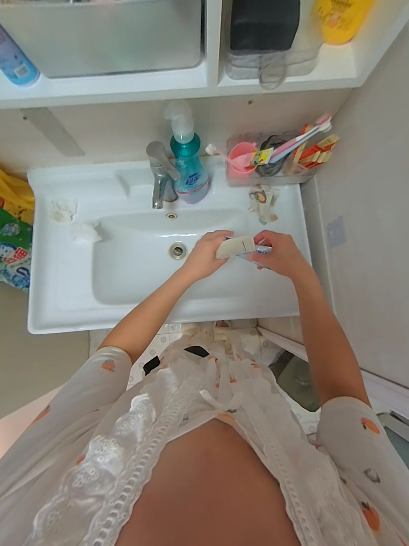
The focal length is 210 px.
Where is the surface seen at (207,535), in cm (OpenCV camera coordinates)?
(0.2, 20.1, 15.9)

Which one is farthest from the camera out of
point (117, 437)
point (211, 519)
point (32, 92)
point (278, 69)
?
point (32, 92)

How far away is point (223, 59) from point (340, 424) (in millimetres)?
550

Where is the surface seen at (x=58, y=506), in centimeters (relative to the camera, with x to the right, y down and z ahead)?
(-10.9, 17.4, 15.5)

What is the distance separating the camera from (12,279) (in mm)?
804

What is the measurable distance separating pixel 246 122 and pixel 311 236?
0.374 m

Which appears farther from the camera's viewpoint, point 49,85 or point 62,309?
point 62,309

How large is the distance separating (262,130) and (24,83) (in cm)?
48.7

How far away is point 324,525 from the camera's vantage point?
0.169m

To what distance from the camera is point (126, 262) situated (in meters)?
0.715

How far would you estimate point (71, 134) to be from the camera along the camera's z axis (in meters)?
0.509

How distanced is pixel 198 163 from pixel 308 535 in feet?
1.994

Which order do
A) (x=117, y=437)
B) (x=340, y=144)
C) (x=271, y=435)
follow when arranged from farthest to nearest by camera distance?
(x=340, y=144) → (x=271, y=435) → (x=117, y=437)

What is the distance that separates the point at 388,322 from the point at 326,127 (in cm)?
42.5

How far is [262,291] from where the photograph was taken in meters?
0.583

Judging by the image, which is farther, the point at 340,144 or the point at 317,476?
the point at 340,144

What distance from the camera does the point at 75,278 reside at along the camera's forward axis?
0.626 meters

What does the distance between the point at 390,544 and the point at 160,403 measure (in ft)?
0.757

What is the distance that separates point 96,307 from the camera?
0.622 meters

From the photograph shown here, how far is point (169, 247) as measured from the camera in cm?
77.9

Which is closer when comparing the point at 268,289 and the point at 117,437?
the point at 117,437

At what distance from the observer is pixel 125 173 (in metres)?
0.642

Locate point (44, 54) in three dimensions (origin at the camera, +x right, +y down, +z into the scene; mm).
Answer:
(-220, -300, 285)
